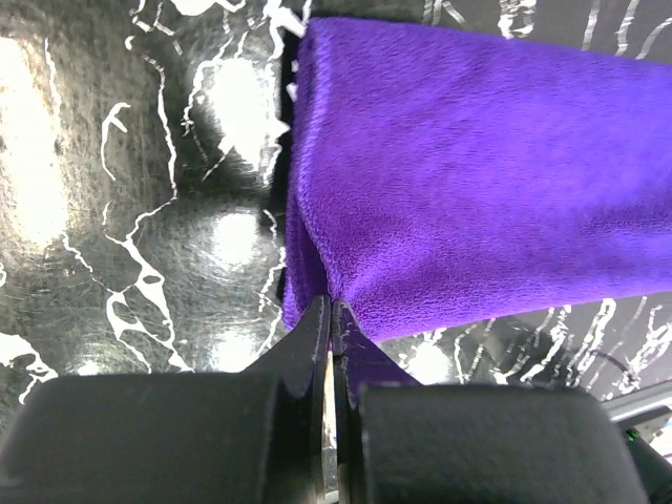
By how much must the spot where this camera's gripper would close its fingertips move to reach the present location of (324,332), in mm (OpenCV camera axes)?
(-1, 1, -41)

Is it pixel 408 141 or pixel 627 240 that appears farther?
pixel 627 240

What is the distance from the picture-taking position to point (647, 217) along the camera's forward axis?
248 mm

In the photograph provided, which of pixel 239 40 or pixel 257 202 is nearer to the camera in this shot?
pixel 239 40

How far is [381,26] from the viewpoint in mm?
155

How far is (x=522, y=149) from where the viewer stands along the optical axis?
203 mm

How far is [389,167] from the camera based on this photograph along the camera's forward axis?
0.588 feet

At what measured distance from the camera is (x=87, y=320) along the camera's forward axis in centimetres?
17.0

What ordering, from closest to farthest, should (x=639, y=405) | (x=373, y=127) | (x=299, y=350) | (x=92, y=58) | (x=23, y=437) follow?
(x=23, y=437) → (x=299, y=350) → (x=92, y=58) → (x=373, y=127) → (x=639, y=405)

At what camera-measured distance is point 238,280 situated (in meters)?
0.190

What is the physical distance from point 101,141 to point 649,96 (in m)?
0.267

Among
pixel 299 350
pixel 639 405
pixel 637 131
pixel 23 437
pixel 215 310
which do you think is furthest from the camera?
pixel 639 405

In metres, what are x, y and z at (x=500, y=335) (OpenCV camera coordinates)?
(0.118, 0.058, 0.295)

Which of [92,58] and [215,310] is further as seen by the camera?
[215,310]

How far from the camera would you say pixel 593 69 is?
7.91 inches

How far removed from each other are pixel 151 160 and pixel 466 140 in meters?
0.135

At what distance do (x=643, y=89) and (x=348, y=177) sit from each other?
0.571 feet

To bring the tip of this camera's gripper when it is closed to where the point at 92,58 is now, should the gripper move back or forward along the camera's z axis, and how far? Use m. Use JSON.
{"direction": "back", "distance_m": 0.020}

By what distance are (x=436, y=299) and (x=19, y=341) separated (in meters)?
0.175

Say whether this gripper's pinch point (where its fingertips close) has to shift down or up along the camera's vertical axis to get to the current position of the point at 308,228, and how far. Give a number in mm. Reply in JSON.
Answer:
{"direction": "up", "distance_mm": 30}

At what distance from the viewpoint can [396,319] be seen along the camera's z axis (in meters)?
0.177

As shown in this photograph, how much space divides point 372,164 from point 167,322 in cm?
11.6

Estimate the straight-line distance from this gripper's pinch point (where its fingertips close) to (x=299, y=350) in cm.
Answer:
5.7

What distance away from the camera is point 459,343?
281 mm

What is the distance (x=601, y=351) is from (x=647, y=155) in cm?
20.9

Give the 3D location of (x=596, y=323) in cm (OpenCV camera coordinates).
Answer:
(22.0, 5.8, 34.4)

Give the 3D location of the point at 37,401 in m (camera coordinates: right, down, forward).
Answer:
(-0.024, 0.012, 0.033)
